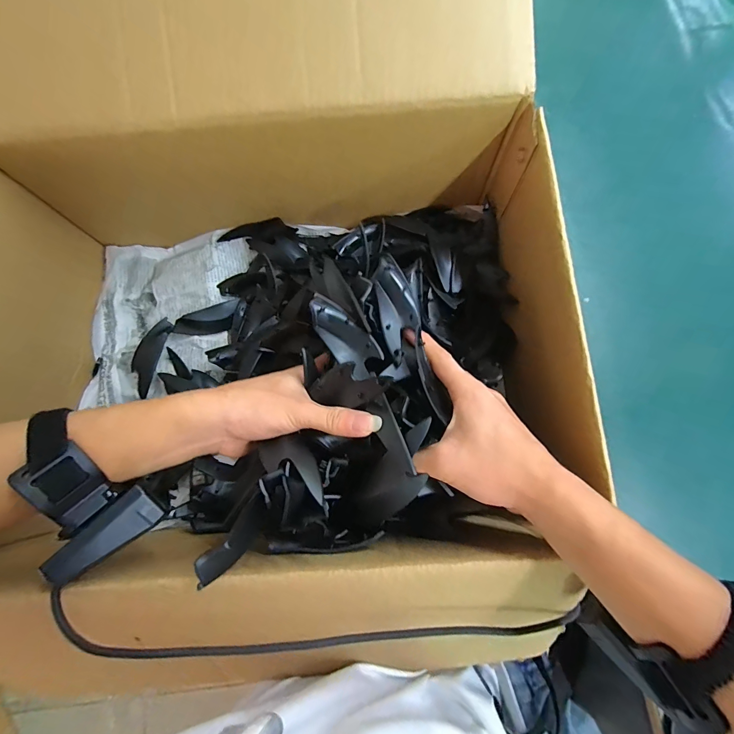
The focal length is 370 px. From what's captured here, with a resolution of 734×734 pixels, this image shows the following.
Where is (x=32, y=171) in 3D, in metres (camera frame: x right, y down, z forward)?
(-0.322, -0.188, 0.354)

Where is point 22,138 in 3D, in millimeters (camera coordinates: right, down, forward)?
(-294, -195, 313)

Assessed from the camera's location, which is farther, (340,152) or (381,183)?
(381,183)

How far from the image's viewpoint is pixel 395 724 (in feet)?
0.854

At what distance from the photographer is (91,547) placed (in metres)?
0.241

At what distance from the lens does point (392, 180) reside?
1.340ft

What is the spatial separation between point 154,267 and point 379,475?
0.419 meters

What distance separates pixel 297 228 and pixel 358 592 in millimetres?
389

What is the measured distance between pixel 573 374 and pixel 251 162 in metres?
0.346

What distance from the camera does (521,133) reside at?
335 mm

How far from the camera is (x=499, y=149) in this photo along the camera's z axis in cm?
36.7

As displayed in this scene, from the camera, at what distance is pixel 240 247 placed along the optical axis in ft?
1.562

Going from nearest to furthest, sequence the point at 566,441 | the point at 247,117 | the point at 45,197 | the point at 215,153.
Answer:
the point at 566,441
the point at 247,117
the point at 215,153
the point at 45,197

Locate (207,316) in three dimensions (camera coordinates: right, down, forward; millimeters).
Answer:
(-198, -62, 454)

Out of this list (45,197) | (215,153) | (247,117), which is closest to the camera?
(247,117)

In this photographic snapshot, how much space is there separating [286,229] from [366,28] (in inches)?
8.11

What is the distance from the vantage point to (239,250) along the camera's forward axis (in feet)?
1.565

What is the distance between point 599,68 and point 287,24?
599 millimetres

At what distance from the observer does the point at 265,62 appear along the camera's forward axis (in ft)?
1.011

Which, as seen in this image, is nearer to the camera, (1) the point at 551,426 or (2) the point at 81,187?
(1) the point at 551,426

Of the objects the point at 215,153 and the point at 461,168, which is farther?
the point at 461,168

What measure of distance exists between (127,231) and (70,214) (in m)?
0.058

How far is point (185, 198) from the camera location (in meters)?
0.417
